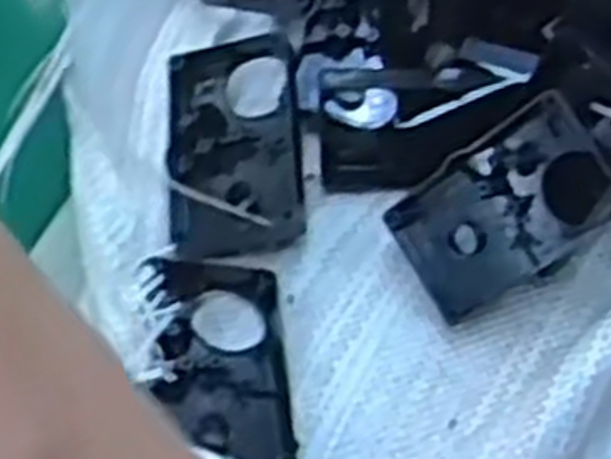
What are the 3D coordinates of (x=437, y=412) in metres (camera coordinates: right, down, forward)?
(0.057, 0.078, 0.532)

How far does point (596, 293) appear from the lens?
0.56 meters

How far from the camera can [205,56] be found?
0.61 m

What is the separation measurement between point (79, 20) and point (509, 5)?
8.18 inches

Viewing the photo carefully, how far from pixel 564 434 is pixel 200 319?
0.564 ft

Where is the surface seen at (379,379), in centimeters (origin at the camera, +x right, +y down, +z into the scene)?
(3.2, 6.5, 54.0)

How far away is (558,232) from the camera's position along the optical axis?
531 mm

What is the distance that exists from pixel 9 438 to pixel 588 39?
355 millimetres

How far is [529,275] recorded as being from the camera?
552mm

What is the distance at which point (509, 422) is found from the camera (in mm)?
490

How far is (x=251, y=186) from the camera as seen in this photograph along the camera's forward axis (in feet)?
1.91

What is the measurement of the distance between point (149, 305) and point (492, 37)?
0.675 ft

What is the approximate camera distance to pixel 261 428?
51.6 cm

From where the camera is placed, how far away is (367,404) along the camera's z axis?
0.54 meters

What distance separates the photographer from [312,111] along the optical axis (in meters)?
0.59

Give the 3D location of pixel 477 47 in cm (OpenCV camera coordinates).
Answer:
(8.0, -8.4, 56.7)
